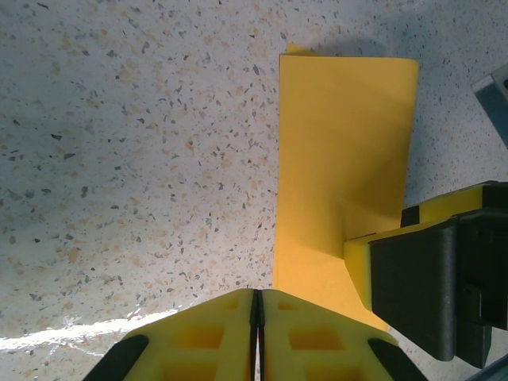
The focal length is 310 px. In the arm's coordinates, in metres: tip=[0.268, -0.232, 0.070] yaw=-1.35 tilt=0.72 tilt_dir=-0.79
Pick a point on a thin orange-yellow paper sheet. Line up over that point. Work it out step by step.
Thin orange-yellow paper sheet: pixel (346, 107)
Spot straight below the gripper: (180, 252)
Error right in the picture ≈ 0.101 m
Error up in the picture ≈ 0.073 m
Picture right, in the arm's axes = (cos(yaw), sin(yaw)) = (cos(-1.35), sin(-1.35)) = (0.219, -0.976)
Picture up, in the arm's axes = (-sin(yaw), cos(yaw)) = (0.976, 0.219)
Move = error right × picture right + error up × picture up = 0.101 × (0.219, -0.976) + 0.073 × (0.976, 0.219) = (0.093, -0.083) m
New position = tip + move = (0.268, -0.232) + (0.093, -0.083) = (0.361, -0.315) m
Length of the move = √(0.093² + (-0.083)²) = 0.125 m
Lined up to begin with (within 0.02 m)? 0.125 ≥ 0.02, so no
